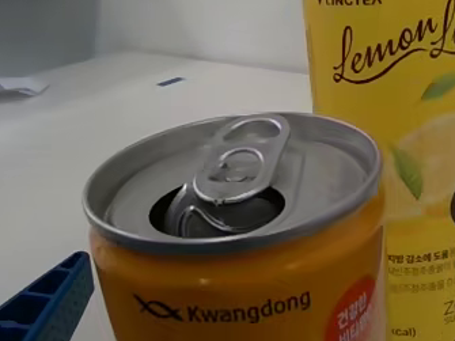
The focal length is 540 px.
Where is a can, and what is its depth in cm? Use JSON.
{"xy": [249, 337], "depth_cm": 7.4}
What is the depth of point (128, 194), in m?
0.09
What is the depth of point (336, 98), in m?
0.17
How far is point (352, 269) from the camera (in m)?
0.08
